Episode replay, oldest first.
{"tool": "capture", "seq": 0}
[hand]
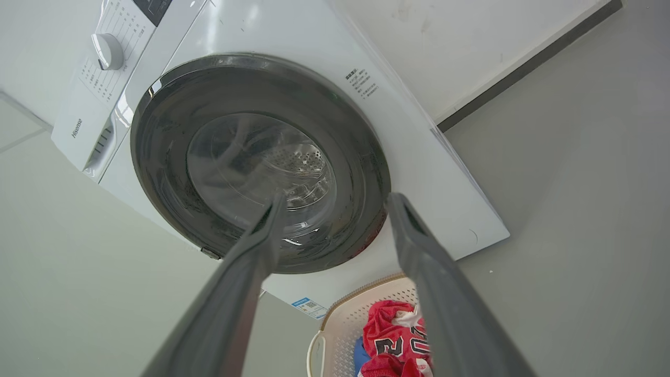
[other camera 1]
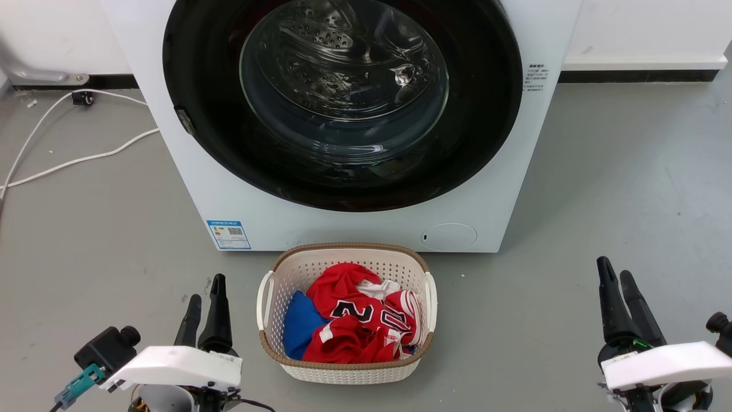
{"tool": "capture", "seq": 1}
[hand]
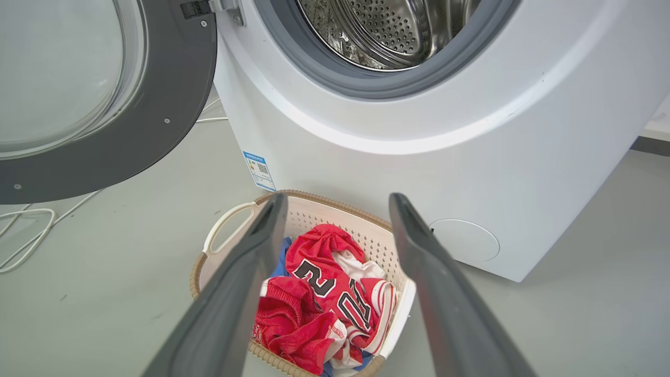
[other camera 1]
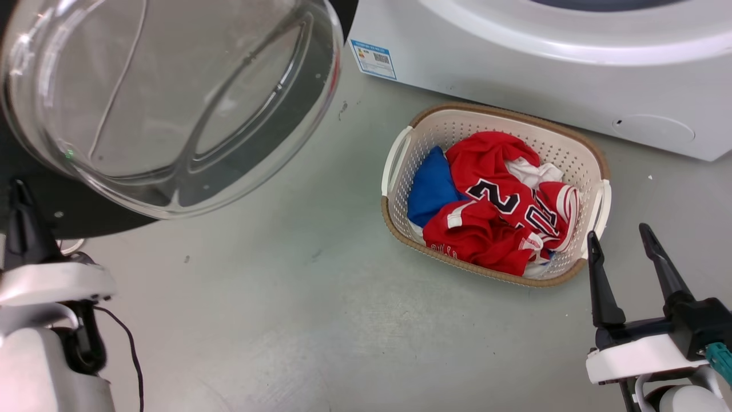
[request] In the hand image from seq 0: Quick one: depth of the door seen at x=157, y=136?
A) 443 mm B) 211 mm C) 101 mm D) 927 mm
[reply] A) 443 mm
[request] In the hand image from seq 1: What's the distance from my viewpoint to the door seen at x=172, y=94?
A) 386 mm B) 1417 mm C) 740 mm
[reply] A) 386 mm
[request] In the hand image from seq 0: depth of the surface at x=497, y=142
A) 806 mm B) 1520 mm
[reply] A) 806 mm
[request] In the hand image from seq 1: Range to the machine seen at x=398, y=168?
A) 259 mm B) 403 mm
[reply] B) 403 mm
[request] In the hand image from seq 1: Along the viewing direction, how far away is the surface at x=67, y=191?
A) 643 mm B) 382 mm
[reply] B) 382 mm
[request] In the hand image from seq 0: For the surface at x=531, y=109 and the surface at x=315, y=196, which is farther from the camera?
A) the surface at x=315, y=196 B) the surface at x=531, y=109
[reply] B) the surface at x=531, y=109
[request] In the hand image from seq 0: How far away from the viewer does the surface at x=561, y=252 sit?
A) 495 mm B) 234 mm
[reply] A) 495 mm
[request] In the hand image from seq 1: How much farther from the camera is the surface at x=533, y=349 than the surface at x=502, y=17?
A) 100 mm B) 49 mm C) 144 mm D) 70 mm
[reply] C) 144 mm
